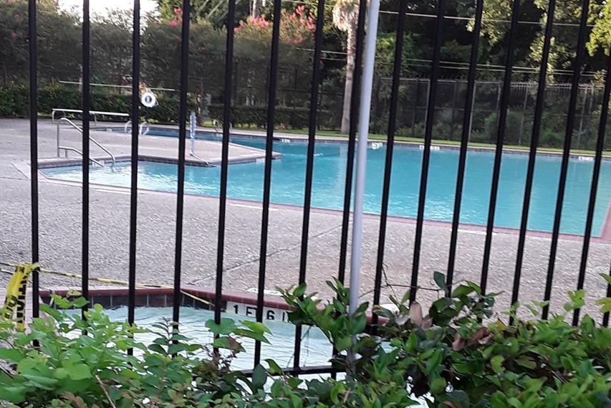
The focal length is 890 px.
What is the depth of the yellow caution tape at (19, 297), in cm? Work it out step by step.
Endpoints: (34, 263), (19, 330)
Physical size ≈ 16.2 cm
Apparent size = √((34 - 19)² + (330 - 263)²) = 69 px
Depth = focal length × physical size / apparent size = 890 × 16.2 / 69 = 209.0 cm
